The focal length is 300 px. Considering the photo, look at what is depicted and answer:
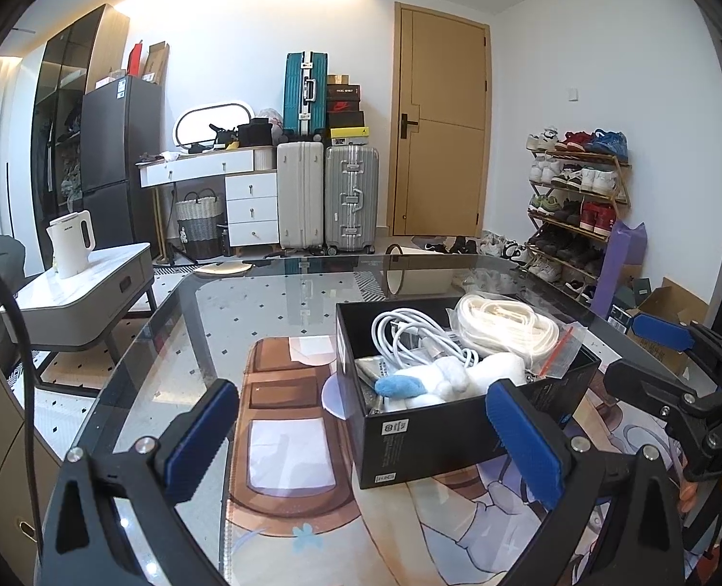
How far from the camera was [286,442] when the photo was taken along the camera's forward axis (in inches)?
7.47

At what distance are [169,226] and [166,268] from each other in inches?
16.24

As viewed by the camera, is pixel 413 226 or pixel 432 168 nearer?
pixel 432 168

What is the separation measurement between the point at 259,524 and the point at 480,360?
18.4cm

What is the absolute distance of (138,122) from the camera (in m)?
1.396

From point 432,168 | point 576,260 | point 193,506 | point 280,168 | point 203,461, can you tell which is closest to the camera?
point 203,461

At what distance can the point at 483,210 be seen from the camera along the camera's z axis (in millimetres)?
2582

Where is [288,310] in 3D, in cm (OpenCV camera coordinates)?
(-9.6, 2.2, 38.0)

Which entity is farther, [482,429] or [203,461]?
[482,429]

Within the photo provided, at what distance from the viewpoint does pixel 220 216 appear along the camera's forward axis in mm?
1823

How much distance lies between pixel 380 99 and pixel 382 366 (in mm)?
2412

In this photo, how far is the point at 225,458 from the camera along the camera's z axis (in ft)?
0.557

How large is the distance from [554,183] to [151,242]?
274.3cm

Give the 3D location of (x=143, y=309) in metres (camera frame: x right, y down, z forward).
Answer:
(-1.082, 0.078, 1.179)

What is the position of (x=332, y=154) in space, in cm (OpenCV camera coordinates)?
(-17.9, -87.5, 171.7)

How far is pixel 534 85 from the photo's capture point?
155.7cm

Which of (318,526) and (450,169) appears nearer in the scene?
(318,526)

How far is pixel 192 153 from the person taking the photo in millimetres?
1593

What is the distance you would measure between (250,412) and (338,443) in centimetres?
7.6

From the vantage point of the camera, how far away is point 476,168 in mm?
2384

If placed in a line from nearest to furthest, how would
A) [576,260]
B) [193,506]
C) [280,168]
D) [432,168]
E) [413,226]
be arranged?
1. [193,506]
2. [576,260]
3. [280,168]
4. [432,168]
5. [413,226]

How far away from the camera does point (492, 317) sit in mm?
206

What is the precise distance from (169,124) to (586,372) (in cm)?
271.1
